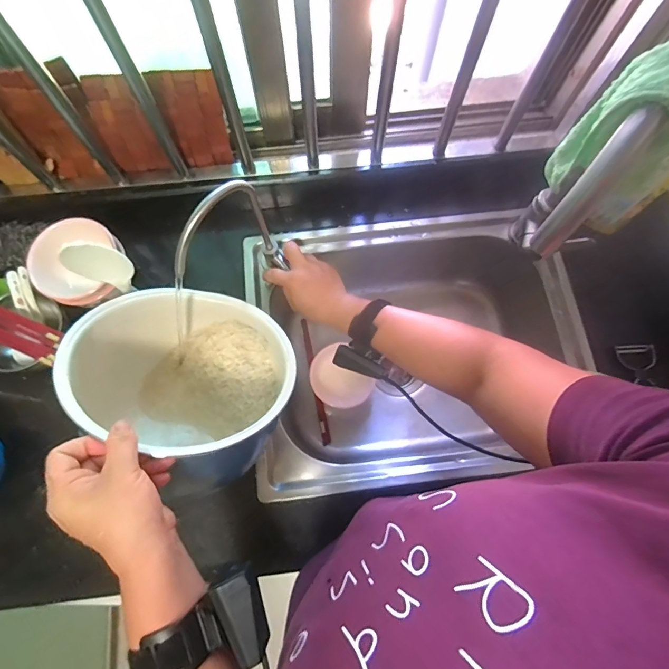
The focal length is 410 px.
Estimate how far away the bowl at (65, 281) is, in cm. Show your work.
Edge pixels: (28, 252), (124, 252)
True size: about 13.4 cm
Apparent size = 124 - 28 = 96 px
Depth = focal length * true size / apparent size = 410 * 13.4 / 96 = 57.2 cm
